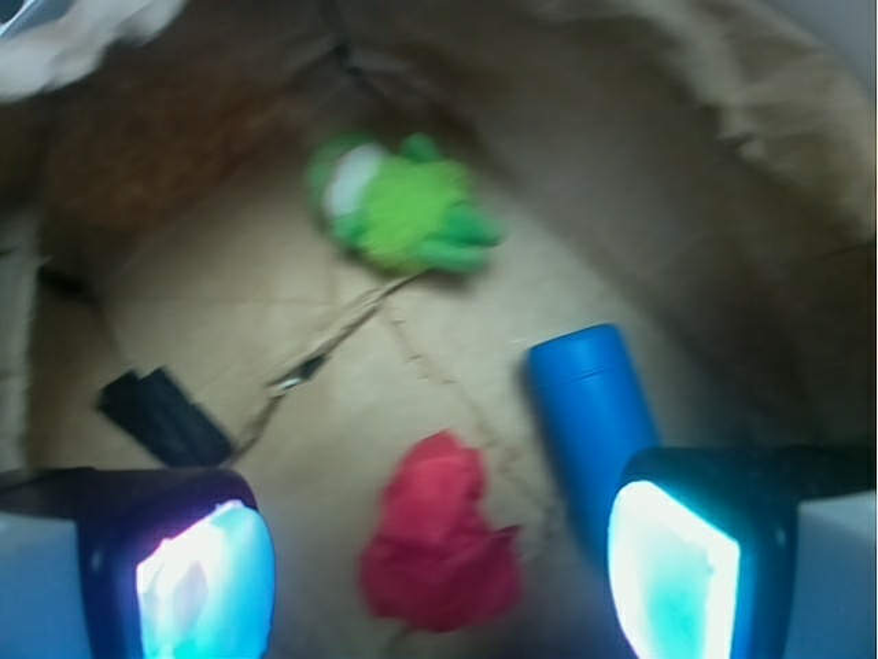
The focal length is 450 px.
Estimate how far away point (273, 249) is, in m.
0.188
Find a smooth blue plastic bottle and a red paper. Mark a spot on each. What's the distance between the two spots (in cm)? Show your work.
Smooth blue plastic bottle: at (593, 412), depth: about 14.2 cm
Red paper: at (441, 542), depth: about 12.4 cm
Offset across the image: about 5.9 cm
Depth offset = 14.2 - 12.4 = 1.8 cm
Total distance = sqrt(offset across the image^2 + depth offset^2) = sqrt(5.9^2 + 1.8^2) = 6.2 cm
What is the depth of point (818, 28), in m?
0.086
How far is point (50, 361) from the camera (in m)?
0.151
